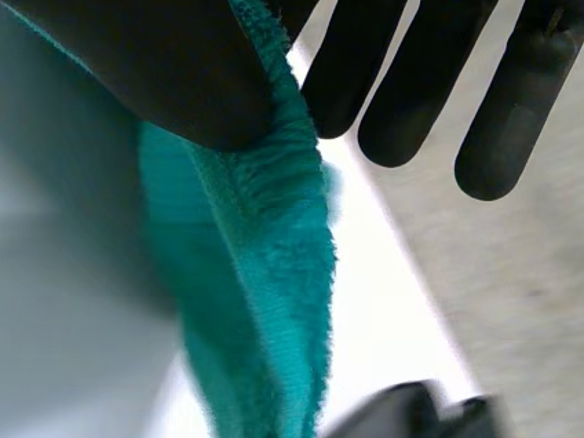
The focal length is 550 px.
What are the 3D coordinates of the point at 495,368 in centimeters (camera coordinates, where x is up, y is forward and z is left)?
(-15.6, 56.5, -21.2)

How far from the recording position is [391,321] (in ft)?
1.573

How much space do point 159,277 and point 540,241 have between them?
0.407m

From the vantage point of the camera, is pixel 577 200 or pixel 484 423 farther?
pixel 577 200

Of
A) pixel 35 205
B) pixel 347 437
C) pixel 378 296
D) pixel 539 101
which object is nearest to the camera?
pixel 539 101

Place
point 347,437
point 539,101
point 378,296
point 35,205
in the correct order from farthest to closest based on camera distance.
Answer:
point 378,296, point 347,437, point 35,205, point 539,101

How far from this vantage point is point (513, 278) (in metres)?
0.537

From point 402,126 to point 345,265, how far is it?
333mm

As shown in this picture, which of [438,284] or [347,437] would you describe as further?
[438,284]

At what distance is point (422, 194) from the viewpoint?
559mm

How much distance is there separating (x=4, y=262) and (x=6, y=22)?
0.321 ft

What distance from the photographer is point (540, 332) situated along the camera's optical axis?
1.755 ft

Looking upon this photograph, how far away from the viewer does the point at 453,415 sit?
32.8 centimetres

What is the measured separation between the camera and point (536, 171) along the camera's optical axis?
0.500 m

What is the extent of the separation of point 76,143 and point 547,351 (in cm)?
49.1

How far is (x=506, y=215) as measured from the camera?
0.524 m

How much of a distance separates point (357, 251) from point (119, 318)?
0.293 meters

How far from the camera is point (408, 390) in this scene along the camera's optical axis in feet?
1.151

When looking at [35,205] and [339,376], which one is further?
[339,376]

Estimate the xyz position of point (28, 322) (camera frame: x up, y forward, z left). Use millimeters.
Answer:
(-35, 193, 90)

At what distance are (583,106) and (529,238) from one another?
13.4 cm

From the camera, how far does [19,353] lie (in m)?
0.188

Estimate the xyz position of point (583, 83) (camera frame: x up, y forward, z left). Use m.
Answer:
(0.121, 0.463, -0.261)
